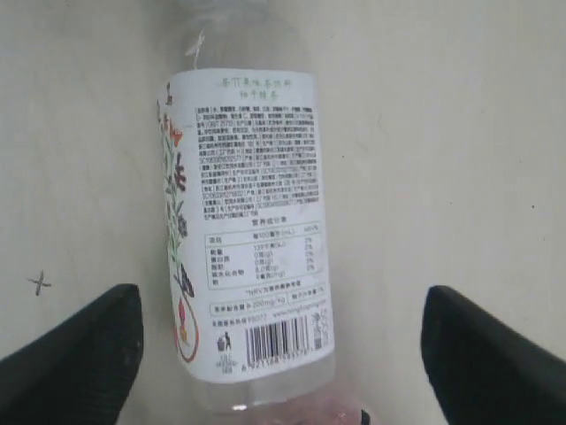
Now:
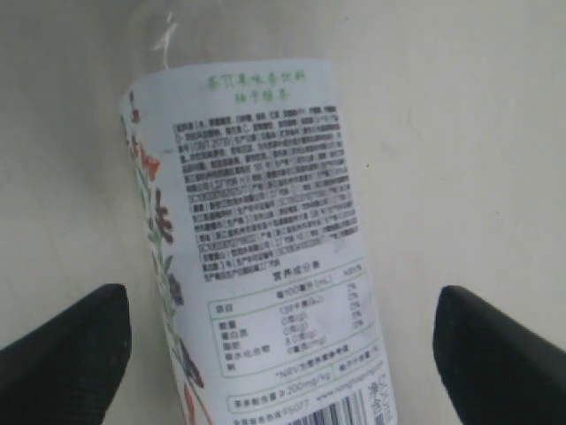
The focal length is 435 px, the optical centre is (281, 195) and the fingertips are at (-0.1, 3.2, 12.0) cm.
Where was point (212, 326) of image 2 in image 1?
[205, 251]
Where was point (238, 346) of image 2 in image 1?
[222, 267]
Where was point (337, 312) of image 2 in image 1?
[295, 255]
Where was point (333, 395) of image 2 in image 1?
[285, 315]
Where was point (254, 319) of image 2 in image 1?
[235, 250]
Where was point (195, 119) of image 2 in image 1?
[210, 105]
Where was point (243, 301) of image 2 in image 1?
[229, 236]
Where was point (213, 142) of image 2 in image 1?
[221, 123]
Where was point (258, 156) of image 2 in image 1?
[251, 136]
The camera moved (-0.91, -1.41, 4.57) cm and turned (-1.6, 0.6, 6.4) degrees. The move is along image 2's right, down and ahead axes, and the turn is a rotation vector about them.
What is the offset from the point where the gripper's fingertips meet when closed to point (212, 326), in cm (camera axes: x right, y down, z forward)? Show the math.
In image 1: (205, 251)
Lens distortion: small
Corrected for the turn = (205, 251) rotated by (1.6, -0.6, -6.4) degrees = (207, 247)
Disparity in y = 247 − 326 = -79 px
Pixels from centre = 247 − 195 = 52 px
Depth = (focal length × move down − pixels from centre × move ahead) / disparity = (435 × (-1.41) − 52 × 4.57) / (-79) = (-613.35 − 237.64) / (-79) = -850.99 / (-79) = 10.8 cm
Right of the camera = (x − centre x) × depth / focal length = (212 − 281) × 10.8 / 435 = -1.7 cm
Down from the camera = (y − centre y) × depth / focal length = (326 − 195) × 10.8 / 435 = 3.3 cm
Offset = (right, down, depth) − fingertips = (-1.7, 3.3, 10.8) − (-0.1, 3.2, 12.0) = (-1.6, 0.1, -1.2) cm
Is that point where the fingertips would close? yes
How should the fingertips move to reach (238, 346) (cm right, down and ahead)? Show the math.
In image 1: (222, 267)
Lens distortion: small
Corrected for the turn = (222, 267) rotated by (1.6, -0.6, -6.4) degrees = (225, 261)
Disparity in y = 261 − 346 = -85 px
Pixels from centre = 261 − 195 = 66 px
Depth = (focal length × move down − pixels from centre × move ahead) / disparity = (435 × (-1.41) − 66 × 4.57) / (-85) = (-613.35 − 301.62) / (-85) = -914.97 / (-85) = 10.8 cm
Right of the camera = (x − centre x) × depth / focal length = (238 − 281) × 10.8 / 435 = -1.1 cm
Down from the camera = (y − centre y) × depth / focal length = (346 − 195) × 10.8 / 435 = 3.7 cm
Offset = (right, down, depth) − fingertips = (-1.1, 3.7, 10.8) − (-0.1, 3.2, 12.0) = (-1.0, 0.5, -1.2) cm
Is that point where the fingertips would close? yes
